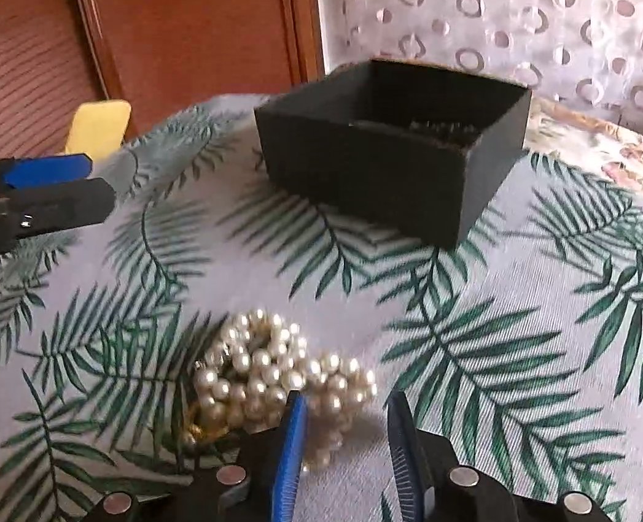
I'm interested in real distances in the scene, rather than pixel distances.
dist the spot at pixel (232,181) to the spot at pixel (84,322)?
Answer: 5.4 in
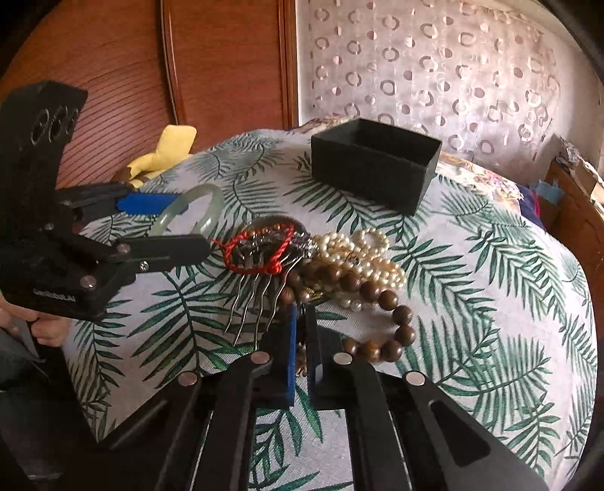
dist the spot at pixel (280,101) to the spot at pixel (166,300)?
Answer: 53.8 in
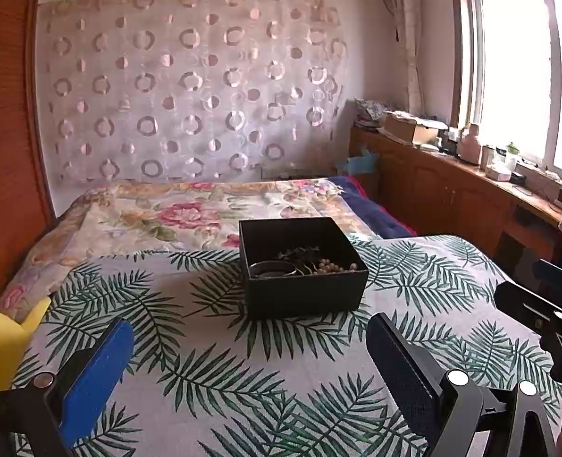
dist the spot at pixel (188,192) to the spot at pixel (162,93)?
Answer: 37.2 in
